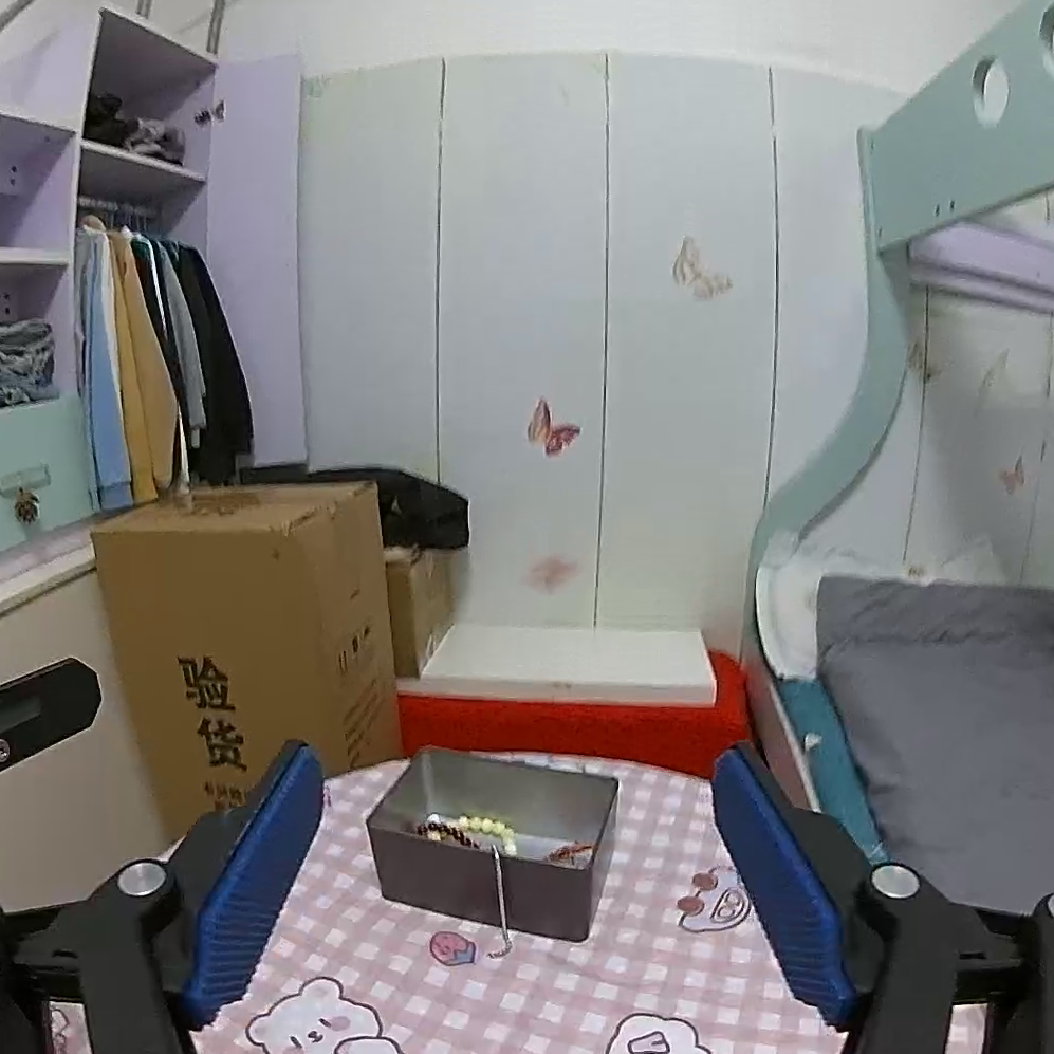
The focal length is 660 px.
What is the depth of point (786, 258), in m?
1.267
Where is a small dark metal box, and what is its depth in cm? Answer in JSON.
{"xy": [572, 807], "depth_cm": 43.2}
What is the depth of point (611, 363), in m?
1.416
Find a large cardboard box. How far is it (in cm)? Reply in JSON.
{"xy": [420, 577], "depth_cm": 136.9}
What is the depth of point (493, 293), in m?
1.405
